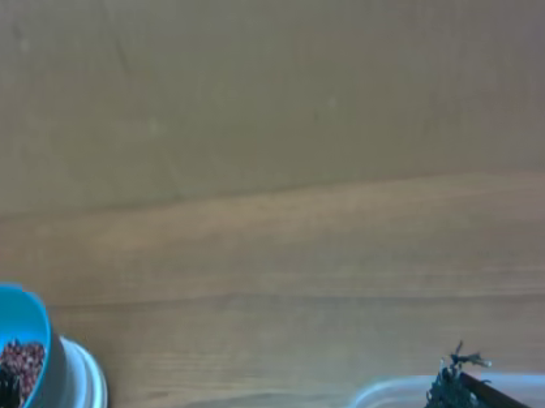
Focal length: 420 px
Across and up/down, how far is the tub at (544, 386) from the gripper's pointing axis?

It's 17.3 cm to the right and 10.1 cm down.

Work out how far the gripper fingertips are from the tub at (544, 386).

Close to 22.5 cm.

